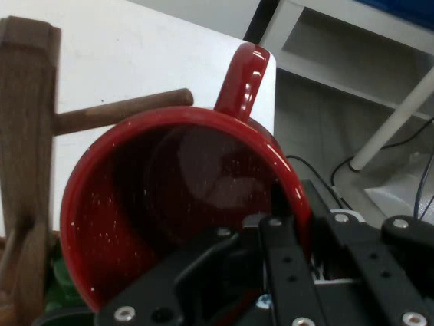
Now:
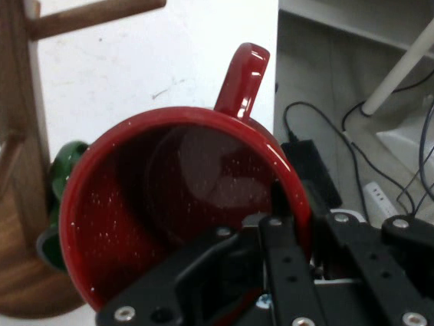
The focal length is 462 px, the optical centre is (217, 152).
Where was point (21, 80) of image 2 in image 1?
[38, 172]
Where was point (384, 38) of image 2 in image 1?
[373, 98]
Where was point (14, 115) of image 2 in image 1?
[26, 203]
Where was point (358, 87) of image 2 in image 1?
[347, 143]
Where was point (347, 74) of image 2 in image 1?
[336, 130]
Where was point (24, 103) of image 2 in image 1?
[38, 193]
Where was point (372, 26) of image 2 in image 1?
[361, 86]
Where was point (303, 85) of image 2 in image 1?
[293, 139]
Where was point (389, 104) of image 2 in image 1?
[377, 161]
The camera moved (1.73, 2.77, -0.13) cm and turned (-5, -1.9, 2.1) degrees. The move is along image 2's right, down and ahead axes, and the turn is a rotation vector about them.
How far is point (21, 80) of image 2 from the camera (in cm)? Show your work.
Match in image 1: (38, 172)
Lens distortion: small
With the camera's turn undone = (38, 172) rotated by (5, 1.9, -2.1) degrees = (56, 138)
Shift in y = 138 - 80 = 58 px
Pixels from centre = 138 - 152 = -14 px
Depth = (focal length × move down - pixels from centre × move ahead) / shift = (462 × 2.77 - (-14) × (-0.13)) / 58 = (1279.74 - 1.82) / 58 = 1277.92 / 58 = 22.0 cm
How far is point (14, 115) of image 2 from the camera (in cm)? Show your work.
Match in image 1: (26, 203)
Lens distortion: small
With the camera's turn undone = (26, 203) rotated by (5, 1.9, -2.1) degrees = (46, 169)
Shift in y = 169 - 115 = 54 px
Pixels from centre = 169 - 152 = 17 px
Depth = (focal length × move down - pixels from centre × move ahead) / shift = (462 × 2.77 - 17 × (-0.13)) / 54 = (1279.74 - (-2.21)) / 54 = 1281.95 / 54 = 23.7 cm
